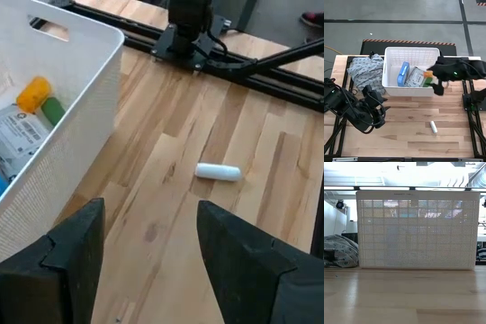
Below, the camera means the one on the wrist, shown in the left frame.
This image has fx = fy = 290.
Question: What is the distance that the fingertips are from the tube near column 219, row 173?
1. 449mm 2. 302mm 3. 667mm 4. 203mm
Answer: 1.

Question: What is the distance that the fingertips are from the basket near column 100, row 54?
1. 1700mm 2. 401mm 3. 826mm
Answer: 2.

